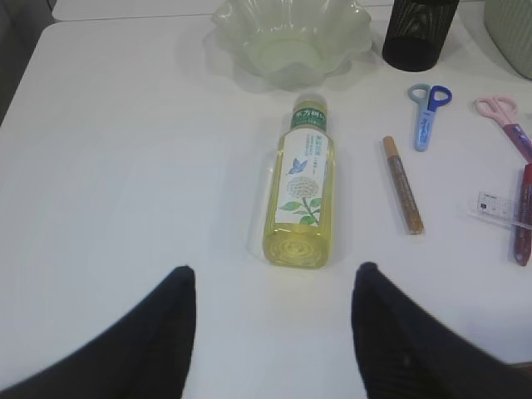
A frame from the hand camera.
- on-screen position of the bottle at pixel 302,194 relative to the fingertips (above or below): above
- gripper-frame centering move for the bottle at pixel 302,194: right 29 mm and down 65 mm
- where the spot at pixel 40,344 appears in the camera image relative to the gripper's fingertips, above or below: below
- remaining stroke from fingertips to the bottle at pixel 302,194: 234 mm
